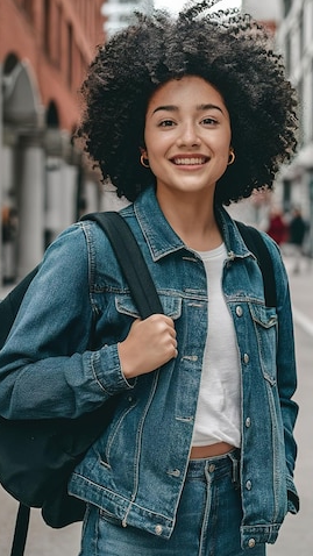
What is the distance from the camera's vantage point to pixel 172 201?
98.5 inches

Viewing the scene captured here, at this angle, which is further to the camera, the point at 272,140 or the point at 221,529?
the point at 272,140

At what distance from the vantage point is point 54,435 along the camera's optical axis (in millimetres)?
2352

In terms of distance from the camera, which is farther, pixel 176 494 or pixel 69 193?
pixel 69 193

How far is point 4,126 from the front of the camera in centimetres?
2409

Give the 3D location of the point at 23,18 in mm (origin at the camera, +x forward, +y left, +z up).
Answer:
(23739, 2905, 5694)

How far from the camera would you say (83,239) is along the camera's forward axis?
2328mm

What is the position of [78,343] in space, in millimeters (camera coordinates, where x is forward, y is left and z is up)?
(2383, 171, -144)

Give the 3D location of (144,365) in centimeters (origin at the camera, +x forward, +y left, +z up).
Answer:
(222, 2, -18)

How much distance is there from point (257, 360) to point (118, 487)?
41cm

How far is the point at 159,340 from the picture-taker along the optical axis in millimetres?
2217

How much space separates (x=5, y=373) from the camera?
233cm

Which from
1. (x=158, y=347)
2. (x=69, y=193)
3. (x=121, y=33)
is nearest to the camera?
(x=158, y=347)

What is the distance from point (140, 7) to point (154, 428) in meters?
1.10

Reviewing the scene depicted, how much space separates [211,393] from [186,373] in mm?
91

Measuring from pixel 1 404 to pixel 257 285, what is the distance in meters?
0.64

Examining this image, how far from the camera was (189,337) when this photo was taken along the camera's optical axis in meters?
2.31

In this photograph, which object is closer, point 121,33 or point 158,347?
point 158,347

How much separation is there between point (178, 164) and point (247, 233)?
0.29 m

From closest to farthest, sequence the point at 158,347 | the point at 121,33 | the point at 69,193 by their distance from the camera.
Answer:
the point at 158,347 < the point at 121,33 < the point at 69,193

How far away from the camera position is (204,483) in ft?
7.60

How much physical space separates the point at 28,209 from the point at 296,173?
26.4 meters

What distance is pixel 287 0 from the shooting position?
5752 cm
